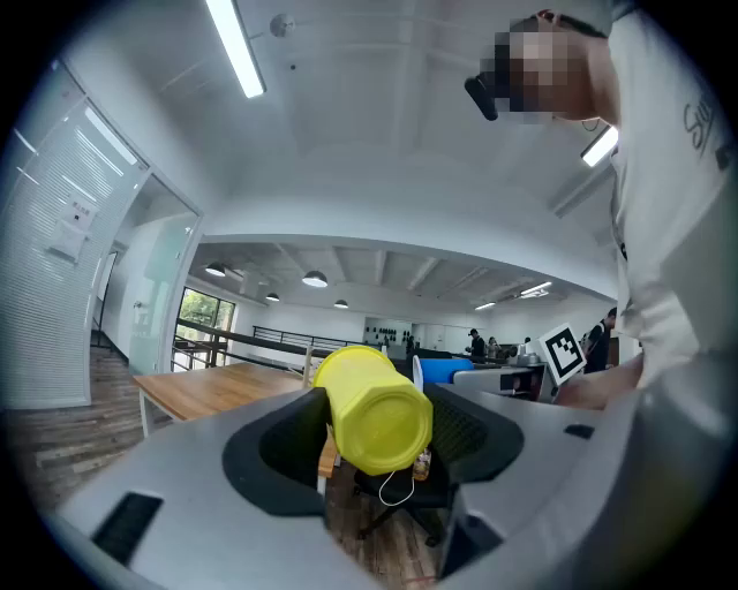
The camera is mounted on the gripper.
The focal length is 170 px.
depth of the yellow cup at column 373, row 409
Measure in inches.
Roughly 3 inches.
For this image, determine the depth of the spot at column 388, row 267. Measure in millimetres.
5879 millimetres, roughly.
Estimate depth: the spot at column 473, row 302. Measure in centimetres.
It's roughly 618 centimetres from the lens.
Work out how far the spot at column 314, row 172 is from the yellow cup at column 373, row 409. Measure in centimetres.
roughly 282 centimetres
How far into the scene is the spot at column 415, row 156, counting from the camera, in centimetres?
Depth: 205 centimetres.
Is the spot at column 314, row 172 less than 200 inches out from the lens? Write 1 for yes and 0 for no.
1
